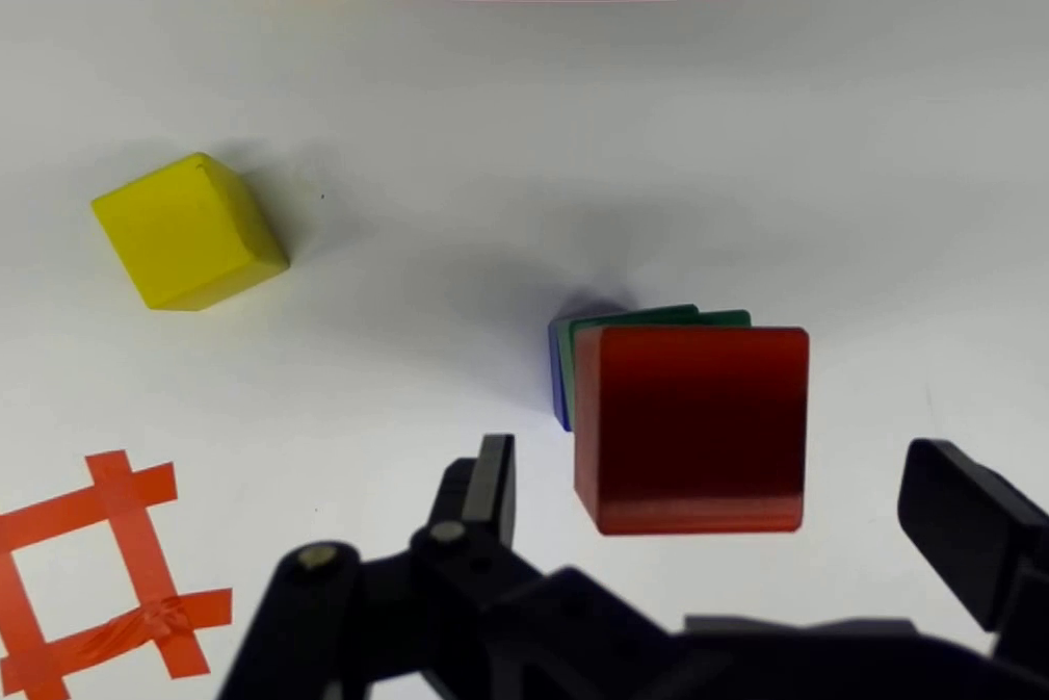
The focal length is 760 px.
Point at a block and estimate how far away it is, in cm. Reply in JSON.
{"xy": [182, 219], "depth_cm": 30.1}
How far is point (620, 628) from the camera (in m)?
0.09
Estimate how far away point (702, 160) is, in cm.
37.5
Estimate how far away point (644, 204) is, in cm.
37.4
